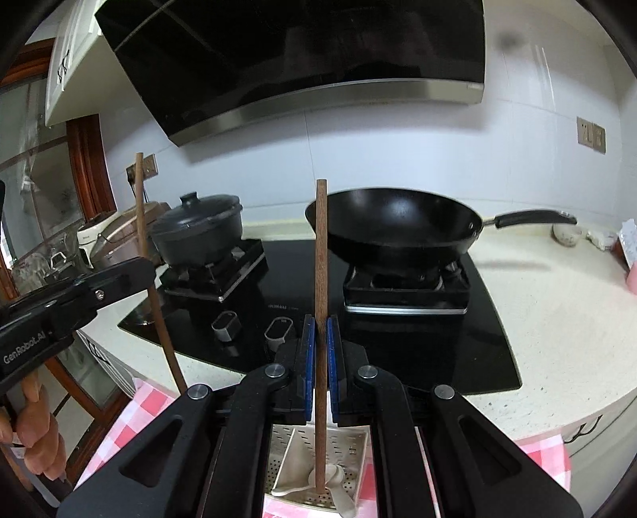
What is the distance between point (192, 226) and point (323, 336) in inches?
16.41

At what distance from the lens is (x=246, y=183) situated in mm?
759

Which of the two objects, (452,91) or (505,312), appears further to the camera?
(452,91)

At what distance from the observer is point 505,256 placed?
0.485m

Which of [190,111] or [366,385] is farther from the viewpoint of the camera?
[190,111]

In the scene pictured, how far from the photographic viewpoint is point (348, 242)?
0.308m

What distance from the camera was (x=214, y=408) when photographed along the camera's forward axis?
63 millimetres

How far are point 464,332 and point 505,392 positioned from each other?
0.393ft

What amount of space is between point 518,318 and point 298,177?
666mm

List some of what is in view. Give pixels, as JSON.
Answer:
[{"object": "pink checked cloth", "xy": [131, 414]}]

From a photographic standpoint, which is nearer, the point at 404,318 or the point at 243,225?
the point at 404,318

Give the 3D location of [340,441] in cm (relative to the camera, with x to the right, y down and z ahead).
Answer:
(2.0, 17.6, 19.6)

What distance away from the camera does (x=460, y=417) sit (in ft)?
0.173

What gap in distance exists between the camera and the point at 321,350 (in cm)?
11.4

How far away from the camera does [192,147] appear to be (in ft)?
2.402

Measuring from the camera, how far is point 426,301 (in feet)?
1.174

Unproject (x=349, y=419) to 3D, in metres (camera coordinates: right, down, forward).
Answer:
(0.009, 0.050, 0.067)

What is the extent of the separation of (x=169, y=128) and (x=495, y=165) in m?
0.978
